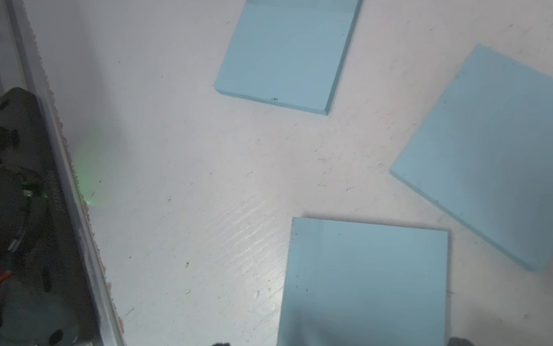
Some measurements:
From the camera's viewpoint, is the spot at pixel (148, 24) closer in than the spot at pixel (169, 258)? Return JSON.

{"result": false}

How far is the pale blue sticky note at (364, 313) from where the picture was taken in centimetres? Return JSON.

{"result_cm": 11.5}

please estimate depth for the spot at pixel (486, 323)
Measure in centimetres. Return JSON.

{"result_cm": 9.7}

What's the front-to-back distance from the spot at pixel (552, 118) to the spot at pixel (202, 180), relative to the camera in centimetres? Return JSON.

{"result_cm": 6.5}

